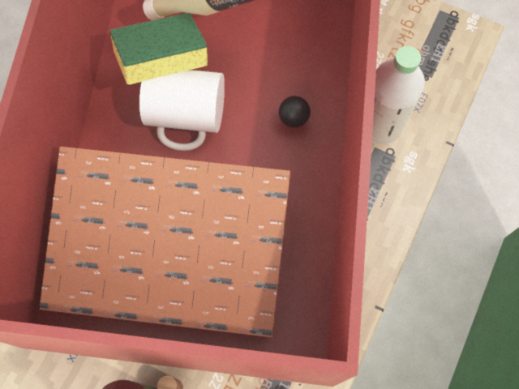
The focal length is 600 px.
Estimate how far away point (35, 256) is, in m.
0.76
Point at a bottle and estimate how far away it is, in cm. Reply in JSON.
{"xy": [396, 94], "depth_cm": 75.1}
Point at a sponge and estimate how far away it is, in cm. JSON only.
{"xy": [159, 48], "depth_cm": 77.5}
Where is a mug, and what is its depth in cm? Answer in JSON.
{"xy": [183, 104], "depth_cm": 79.0}
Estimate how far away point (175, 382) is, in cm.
70.3
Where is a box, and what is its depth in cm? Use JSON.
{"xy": [165, 241], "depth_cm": 73.3}
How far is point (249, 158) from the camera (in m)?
0.86
